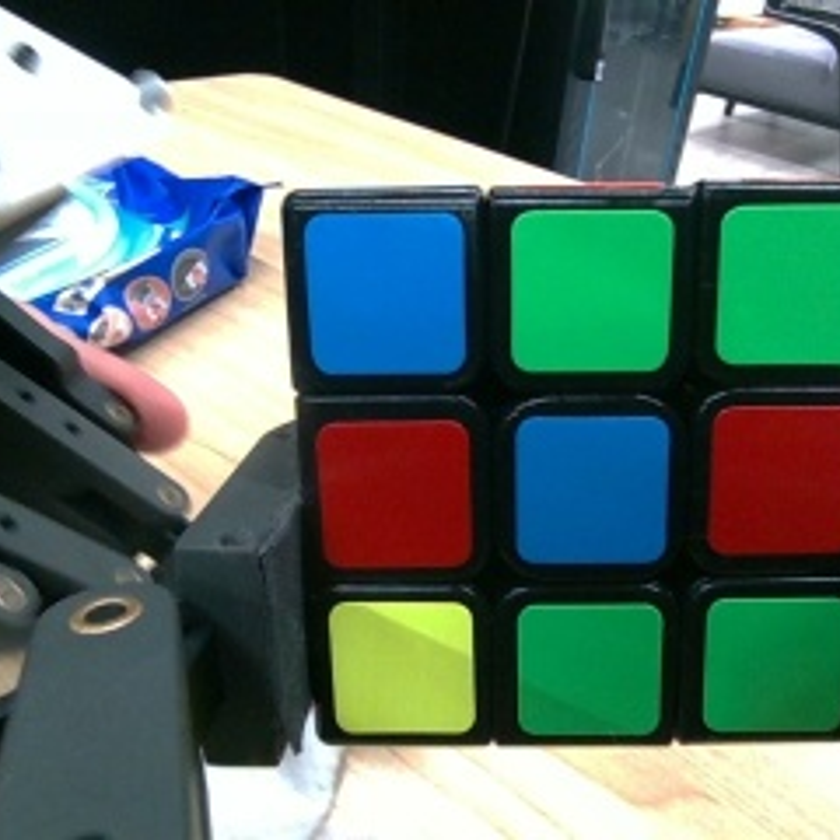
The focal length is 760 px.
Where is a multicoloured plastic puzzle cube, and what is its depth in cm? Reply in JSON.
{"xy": [589, 355], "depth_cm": 7.7}
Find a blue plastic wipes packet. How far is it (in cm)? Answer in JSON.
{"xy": [110, 236], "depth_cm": 30.8}
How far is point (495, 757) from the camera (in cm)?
17.3
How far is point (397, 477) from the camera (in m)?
0.08
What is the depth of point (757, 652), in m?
0.08
